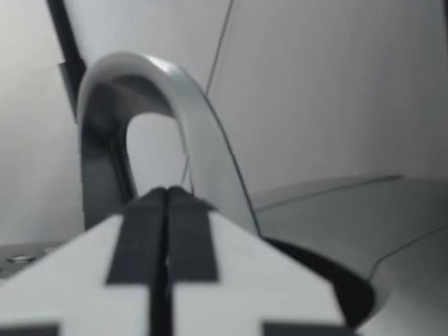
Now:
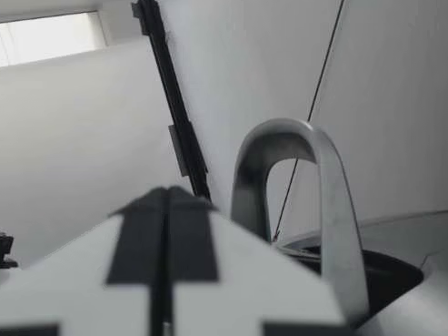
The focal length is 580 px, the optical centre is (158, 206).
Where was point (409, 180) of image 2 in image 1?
[335, 135]
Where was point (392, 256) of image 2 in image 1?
[327, 255]
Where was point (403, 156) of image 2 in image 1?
[329, 104]
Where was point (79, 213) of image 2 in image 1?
out of view
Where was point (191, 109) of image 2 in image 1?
[83, 46]
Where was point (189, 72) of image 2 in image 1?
[80, 0]
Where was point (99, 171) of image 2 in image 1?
out of view
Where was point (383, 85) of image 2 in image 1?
[305, 14]
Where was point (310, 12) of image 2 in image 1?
out of view
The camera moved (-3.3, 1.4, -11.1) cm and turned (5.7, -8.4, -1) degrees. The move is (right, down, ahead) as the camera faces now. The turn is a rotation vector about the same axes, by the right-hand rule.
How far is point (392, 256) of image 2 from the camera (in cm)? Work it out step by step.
In image 1: (327, 255)
Lens distortion: small
Without the rotation = (327, 255) rotated by (-5.7, 8.4, 1) degrees = (426, 322)
Disparity in y = 322 - 256 = 66 px
Pixels from centre = 322 - 206 = 116 px
Depth = (focal length · move down - pixels from centre · move ahead) / disparity = (580 · 1.4 - 116 · (-11.1)) / 66 = (812 - (-1287.6)) / 66 = 2099.6 / 66 = 31.8 cm
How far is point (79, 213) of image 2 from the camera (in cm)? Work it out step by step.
In image 1: out of view, so can't triangulate
Depth by eye ≈ 101.4 cm
